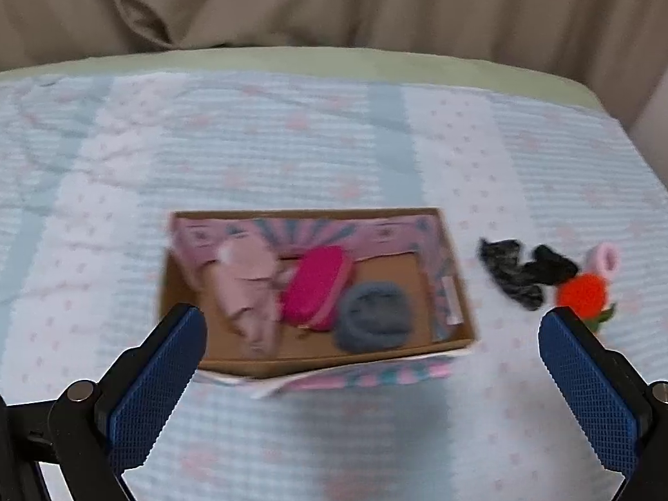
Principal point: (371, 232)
Estimate the camera-relative 3D coordinates of the orange pom-pom toy. Units: inches. Axes: x right, y down, z forward.
(10.0, 4.5, 16.9)
Tell me the x, y and z of the magenta pouch as seen from the camera, in inches, with x right, y down, z forward.
(-2.4, 3.5, 15.7)
